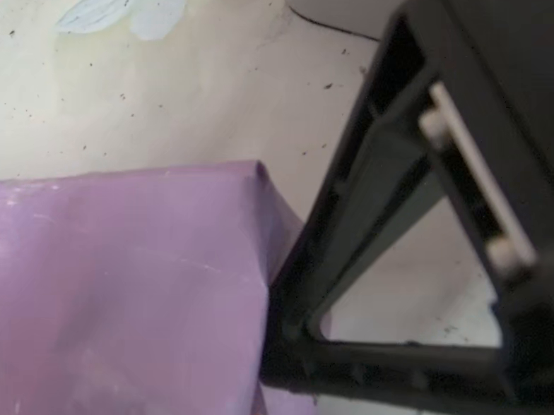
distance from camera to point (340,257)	10.5 cm
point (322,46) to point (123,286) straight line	14.8 cm
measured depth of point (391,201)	10.2 cm
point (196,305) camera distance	10.0 cm
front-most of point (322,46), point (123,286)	Point (123,286)
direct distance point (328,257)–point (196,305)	3.0 cm
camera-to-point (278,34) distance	22.7 cm
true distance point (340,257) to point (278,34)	14.9 cm
